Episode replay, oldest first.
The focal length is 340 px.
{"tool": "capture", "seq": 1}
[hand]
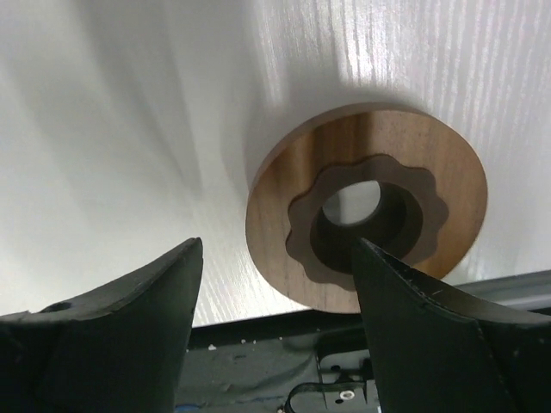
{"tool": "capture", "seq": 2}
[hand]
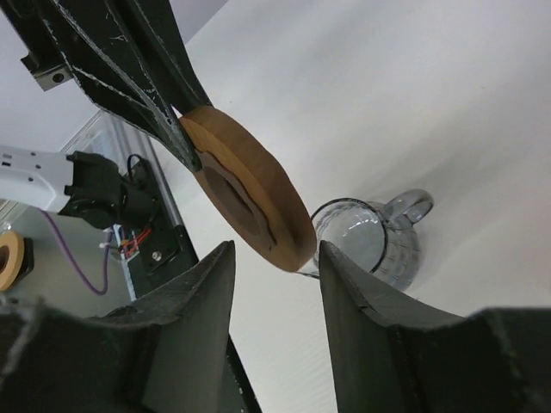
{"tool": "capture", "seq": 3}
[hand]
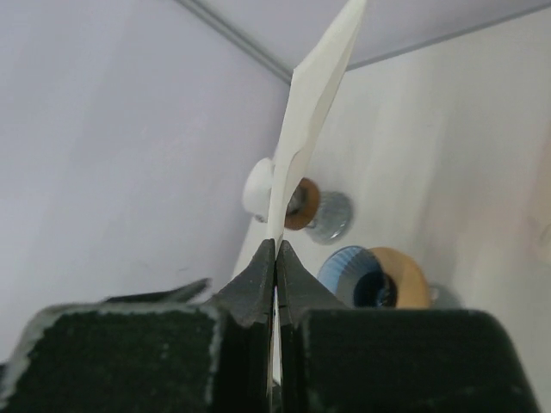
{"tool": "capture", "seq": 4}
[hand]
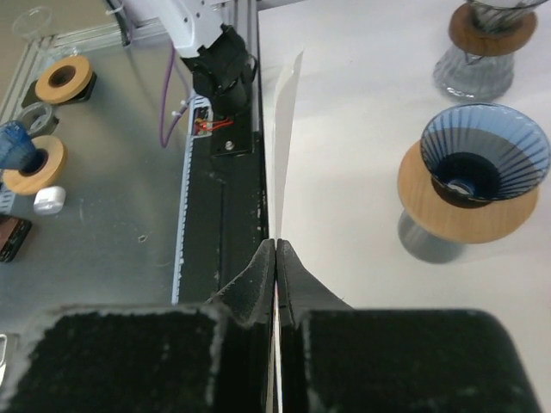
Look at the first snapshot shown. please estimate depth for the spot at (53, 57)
12.4 cm.
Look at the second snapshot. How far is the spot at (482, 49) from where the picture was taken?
36.8 cm.
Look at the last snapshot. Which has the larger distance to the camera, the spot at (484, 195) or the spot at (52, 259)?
The spot at (52, 259).
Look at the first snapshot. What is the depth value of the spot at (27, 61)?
12.5 cm.
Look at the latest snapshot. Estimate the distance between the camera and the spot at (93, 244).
53.7 cm.
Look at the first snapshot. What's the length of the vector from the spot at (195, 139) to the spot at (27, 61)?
6.7 cm.
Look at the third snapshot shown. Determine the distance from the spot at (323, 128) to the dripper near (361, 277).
48.1 cm.
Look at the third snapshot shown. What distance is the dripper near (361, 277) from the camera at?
40.4 cm.
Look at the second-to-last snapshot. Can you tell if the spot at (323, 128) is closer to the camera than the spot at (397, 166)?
No.
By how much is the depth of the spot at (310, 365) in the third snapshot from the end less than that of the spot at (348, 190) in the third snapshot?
30.0 cm.
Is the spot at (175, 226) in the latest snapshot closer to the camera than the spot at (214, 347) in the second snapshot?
No.
